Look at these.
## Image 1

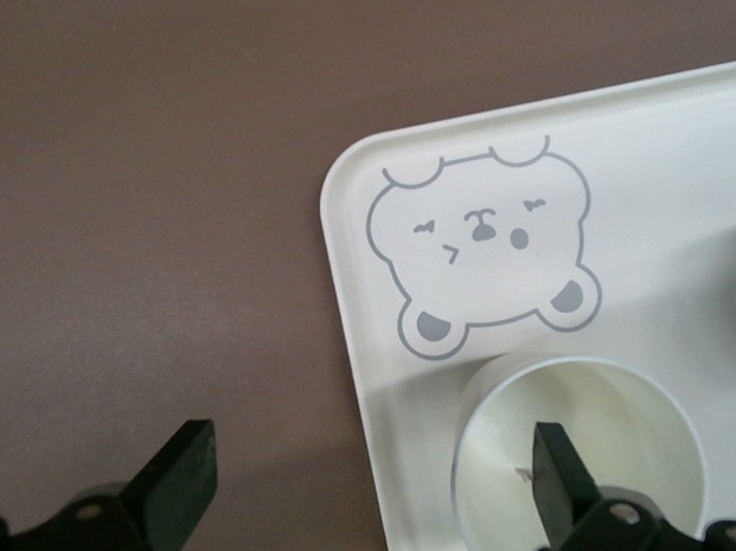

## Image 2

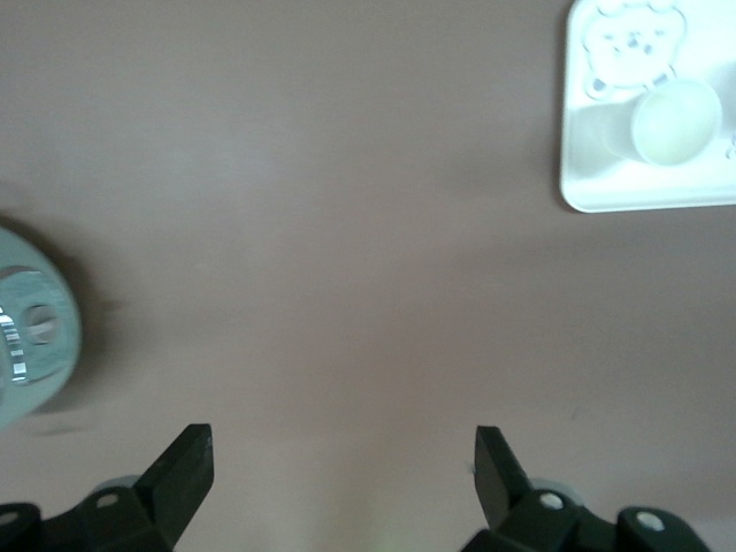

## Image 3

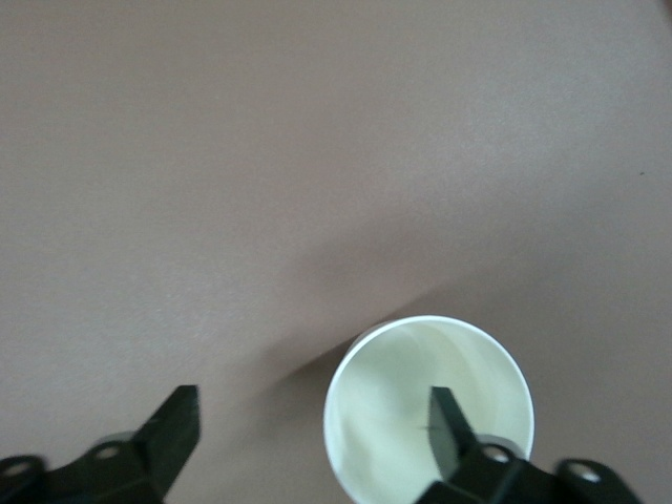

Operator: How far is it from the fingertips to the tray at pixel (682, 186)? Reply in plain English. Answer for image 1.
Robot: Measured at the fingertips, my distance to the tray at pixel (682, 186) is 18.4cm.
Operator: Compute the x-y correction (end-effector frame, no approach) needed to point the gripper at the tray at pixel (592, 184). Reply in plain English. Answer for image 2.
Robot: Aiming the tool tip at the tray at pixel (592, 184) without moving forward requires 25.3cm right and 13.9cm up.
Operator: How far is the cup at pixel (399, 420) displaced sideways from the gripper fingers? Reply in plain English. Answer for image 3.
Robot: The left-right offset of the cup at pixel (399, 420) with respect to the end effector is 4.3cm right.
